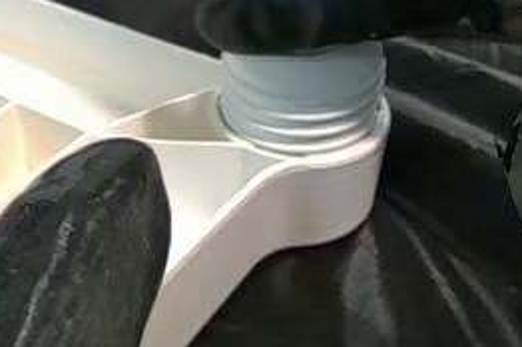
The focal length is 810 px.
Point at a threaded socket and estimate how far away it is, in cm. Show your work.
Pixel: (303, 110)
Edge pixels: (220, 109), (380, 95)
Span in the image = √((380 − 220)² + (109 − 95)²) = 161 px
Physical span ≈ 4.5 cm
Distance from the camera = focal length × physical span ÷ span in the image = 810 × 4.5 ÷ 161 = 22.6 cm
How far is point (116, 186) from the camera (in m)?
0.085
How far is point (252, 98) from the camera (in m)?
0.216
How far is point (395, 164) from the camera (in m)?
0.257
